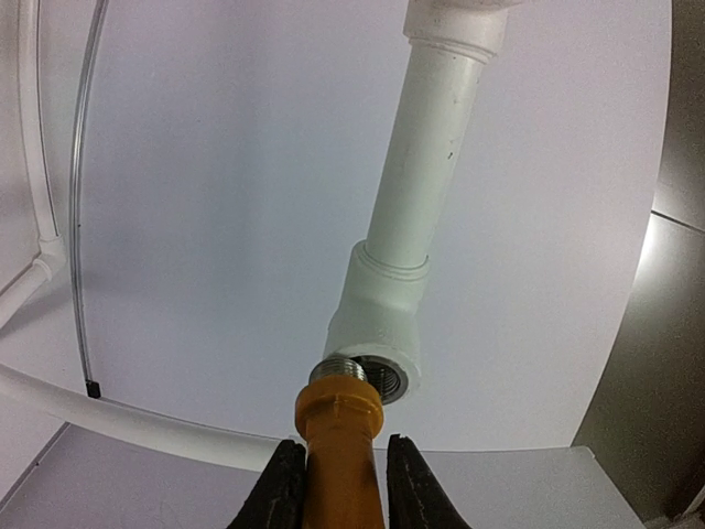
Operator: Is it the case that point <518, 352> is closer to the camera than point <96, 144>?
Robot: no
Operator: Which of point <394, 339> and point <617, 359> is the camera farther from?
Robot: point <617, 359>
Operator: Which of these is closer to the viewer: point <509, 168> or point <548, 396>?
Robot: point <509, 168>
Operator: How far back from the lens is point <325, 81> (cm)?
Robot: ~45.2 centimetres
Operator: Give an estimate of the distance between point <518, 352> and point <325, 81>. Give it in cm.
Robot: ~50.1 centimetres
